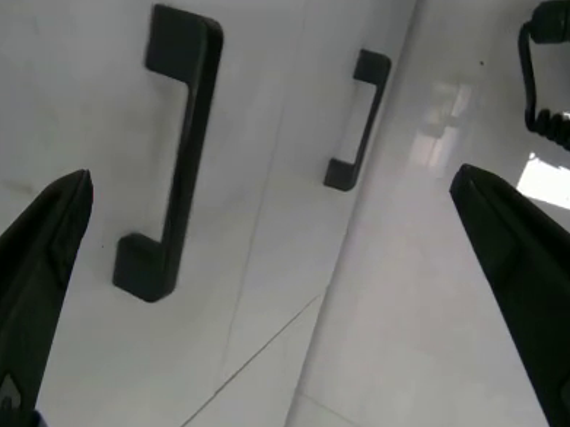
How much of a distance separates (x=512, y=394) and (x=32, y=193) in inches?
22.71

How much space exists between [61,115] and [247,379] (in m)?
0.306

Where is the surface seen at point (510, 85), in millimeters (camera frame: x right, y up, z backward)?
(224, 128, -489)

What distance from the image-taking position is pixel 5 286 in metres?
0.084

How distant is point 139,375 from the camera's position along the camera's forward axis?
0.748ft

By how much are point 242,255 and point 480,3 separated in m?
0.366

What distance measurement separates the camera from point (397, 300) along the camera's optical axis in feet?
1.924

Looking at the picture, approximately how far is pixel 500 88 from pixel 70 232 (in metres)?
0.486

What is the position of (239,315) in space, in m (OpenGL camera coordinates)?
(-0.031, -0.070, -0.323)

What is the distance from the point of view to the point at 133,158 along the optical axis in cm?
16.5

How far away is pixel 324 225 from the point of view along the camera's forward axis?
1.402 feet

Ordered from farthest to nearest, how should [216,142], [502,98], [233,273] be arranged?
[502,98] > [233,273] > [216,142]

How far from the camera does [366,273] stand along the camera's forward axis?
596 mm

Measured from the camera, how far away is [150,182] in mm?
179

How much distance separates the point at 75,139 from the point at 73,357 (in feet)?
0.296

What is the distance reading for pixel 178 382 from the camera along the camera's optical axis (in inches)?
10.69

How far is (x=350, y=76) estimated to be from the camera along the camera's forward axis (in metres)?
0.355

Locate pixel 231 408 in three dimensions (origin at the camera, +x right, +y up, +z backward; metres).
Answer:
(-0.044, -0.159, -0.381)

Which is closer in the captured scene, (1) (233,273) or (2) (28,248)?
(2) (28,248)

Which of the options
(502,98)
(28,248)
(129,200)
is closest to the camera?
(28,248)

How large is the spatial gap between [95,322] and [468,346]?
1.603 ft

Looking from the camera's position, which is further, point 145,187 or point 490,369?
point 490,369

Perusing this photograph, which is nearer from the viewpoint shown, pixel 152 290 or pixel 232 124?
pixel 152 290
